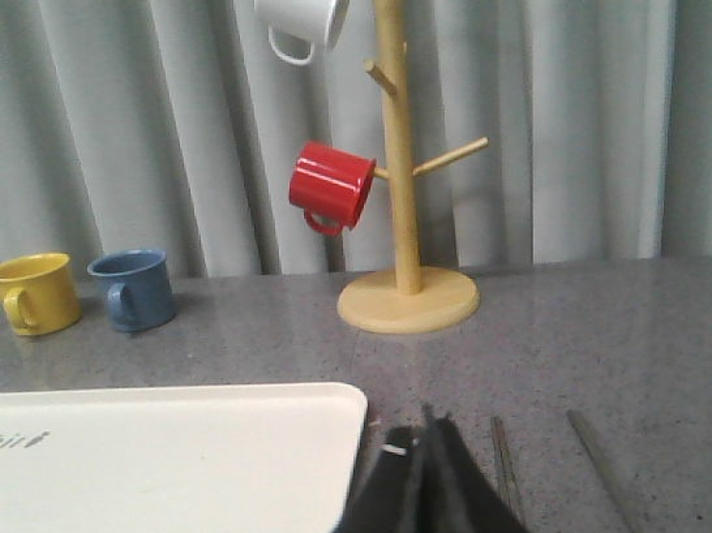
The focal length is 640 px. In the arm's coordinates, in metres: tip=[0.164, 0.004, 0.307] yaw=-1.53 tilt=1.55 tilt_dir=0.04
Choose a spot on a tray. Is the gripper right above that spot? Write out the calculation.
Tray: pixel (161, 507)
Where the gripper would land: below the image
Gap right in the image ≈ -0.188 m
Gap up in the image ≈ 0.236 m
Image right, in the arm's axes = (cos(yaw), sin(yaw)) = (cos(-1.53), sin(-1.53)) = (0.041, -0.999)
Image up, in the arm's axes = (-sin(yaw), cos(yaw)) = (0.999, 0.041)
Move = gap right * image right + gap up * image up = -0.188 * (0.041, -0.999) + 0.236 * (0.999, 0.041) = (0.228, 0.197) m
New position = tip + move = (0.164, 0.004) + (0.228, 0.197) = (0.392, 0.201) m
Distance to move = sqrt(0.228^2 + 0.197^2) = 0.301 m
Lined up (within 0.02 m)? 0.301 >= 0.02, so no
